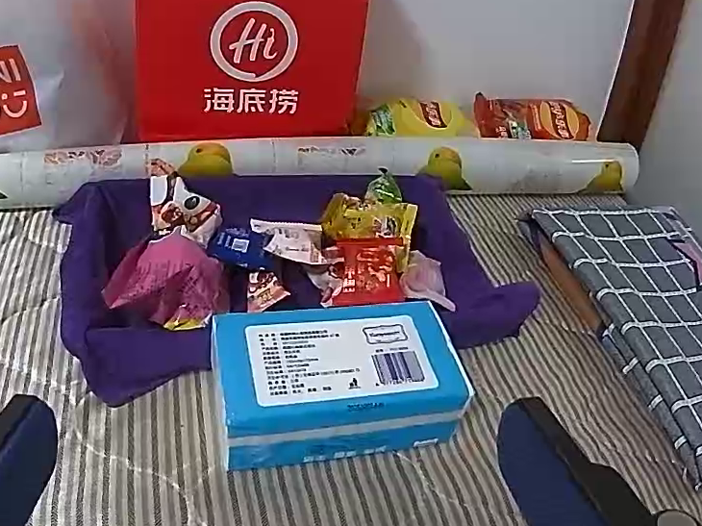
The real-world width of the blue box at pixel (343, 381) is close to 99 mm.
The camera is separated from the purple cloth at pixel (124, 355) by 389 mm.
